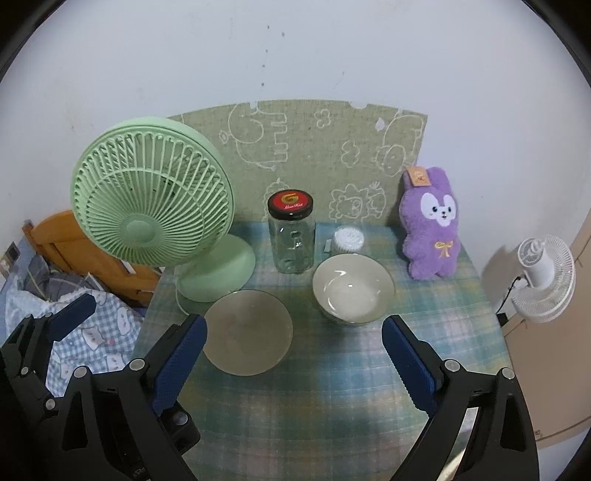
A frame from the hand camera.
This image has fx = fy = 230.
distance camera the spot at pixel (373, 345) The estimated depth of the spot at pixel (373, 345) from the camera is 32.0 centimetres.
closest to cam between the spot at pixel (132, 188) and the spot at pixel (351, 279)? Between the spot at pixel (132, 188) and the spot at pixel (351, 279), the one more in the foreground is the spot at pixel (132, 188).
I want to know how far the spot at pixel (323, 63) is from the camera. From the viewpoint of this photo, the spot at pixel (323, 63) is 27.0 centimetres away.
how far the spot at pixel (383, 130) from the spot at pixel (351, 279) Measured point to point, the spot at pixel (383, 130) and the spot at pixel (351, 279) are 27.6 centimetres apart.
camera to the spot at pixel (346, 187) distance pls The spot at pixel (346, 187) sits 44.2 centimetres from the camera.
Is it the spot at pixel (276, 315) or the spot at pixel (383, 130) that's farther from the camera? Of the spot at pixel (276, 315) and the spot at pixel (383, 130), the one sitting further away is the spot at pixel (383, 130).
